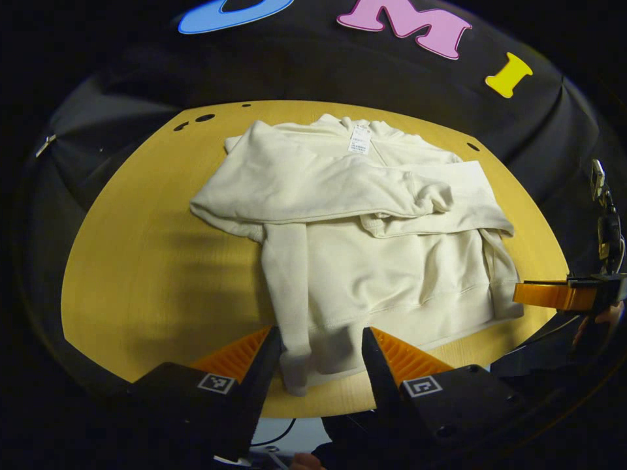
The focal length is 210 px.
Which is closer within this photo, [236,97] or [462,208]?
[462,208]

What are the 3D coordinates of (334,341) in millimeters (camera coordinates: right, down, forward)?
(17, 103, 157)

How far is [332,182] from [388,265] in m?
0.130

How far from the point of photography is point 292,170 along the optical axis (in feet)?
0.843

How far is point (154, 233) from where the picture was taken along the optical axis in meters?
0.218

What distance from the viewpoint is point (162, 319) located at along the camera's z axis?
0.158 meters

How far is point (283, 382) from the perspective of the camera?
0.446 feet

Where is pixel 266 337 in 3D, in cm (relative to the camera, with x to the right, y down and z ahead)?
(-3.2, 7.7, 12.2)

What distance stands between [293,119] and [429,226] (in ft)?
1.317

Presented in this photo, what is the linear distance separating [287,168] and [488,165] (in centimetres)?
60.5

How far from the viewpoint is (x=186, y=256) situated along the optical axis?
204 mm

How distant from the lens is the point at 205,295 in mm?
181

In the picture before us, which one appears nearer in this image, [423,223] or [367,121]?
[423,223]

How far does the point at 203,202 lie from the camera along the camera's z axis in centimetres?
22.5

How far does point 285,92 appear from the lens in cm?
47.7

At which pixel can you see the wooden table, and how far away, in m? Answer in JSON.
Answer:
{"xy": [156, 261], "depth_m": 0.196}

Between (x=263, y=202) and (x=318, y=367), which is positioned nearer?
(x=318, y=367)

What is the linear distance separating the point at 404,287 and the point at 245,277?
161 mm

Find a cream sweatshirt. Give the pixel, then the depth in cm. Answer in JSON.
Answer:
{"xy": [378, 261], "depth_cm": 20.9}
